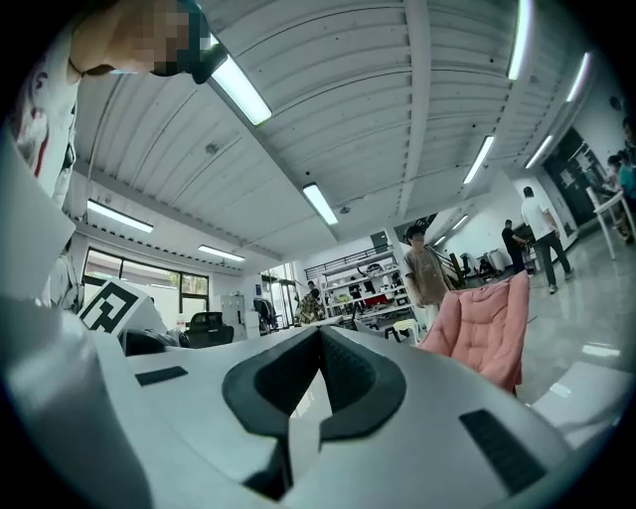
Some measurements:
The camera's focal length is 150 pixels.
lens-to-surface at (304, 272) distance ... 4.9 m.
the surface at (385, 140) distance from the surface at (215, 132) ... 2.2 m.
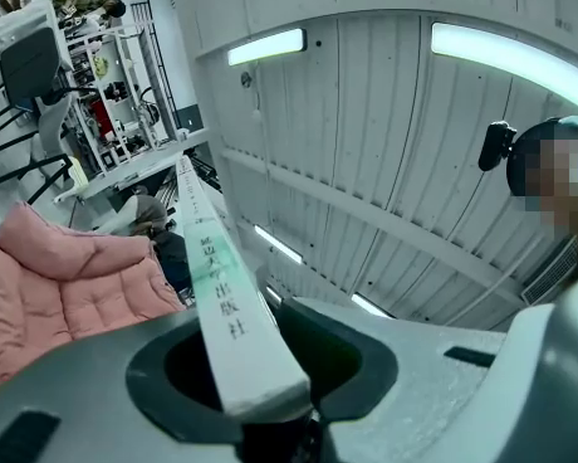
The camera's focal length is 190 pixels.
lens-to-surface at (317, 98) distance ... 1.8 m.
the surface at (387, 133) distance from the surface at (145, 291) ... 2.2 m.
